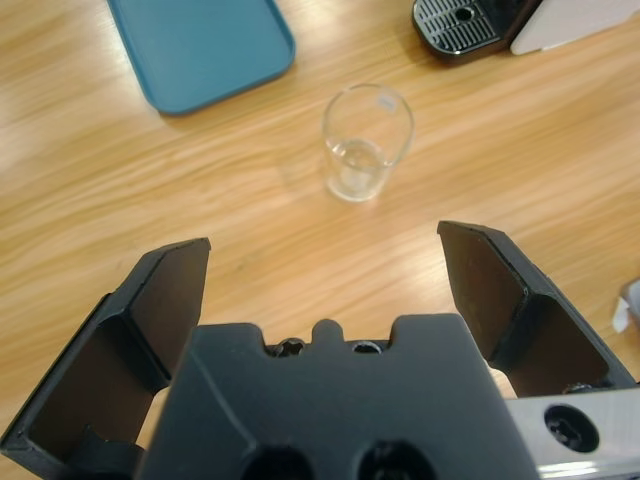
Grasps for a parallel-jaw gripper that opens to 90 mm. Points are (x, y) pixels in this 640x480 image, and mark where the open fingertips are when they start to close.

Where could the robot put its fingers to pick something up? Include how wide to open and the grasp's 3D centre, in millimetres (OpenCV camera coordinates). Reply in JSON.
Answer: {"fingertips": [[316, 121], [415, 146]], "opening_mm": 90, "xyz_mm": [35, -110, 262]}

